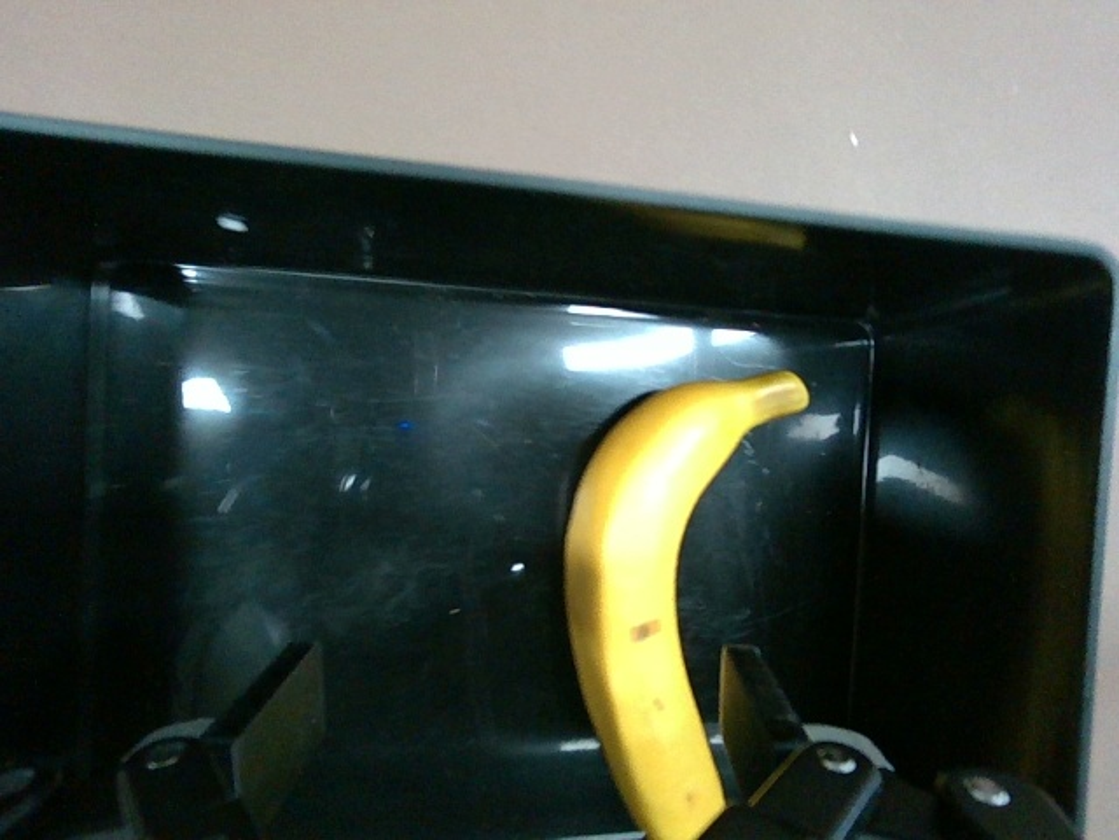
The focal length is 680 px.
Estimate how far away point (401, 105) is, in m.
0.249
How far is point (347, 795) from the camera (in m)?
0.247
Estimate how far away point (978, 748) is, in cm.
23.3
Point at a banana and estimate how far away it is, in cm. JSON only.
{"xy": [647, 476], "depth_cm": 23.4}
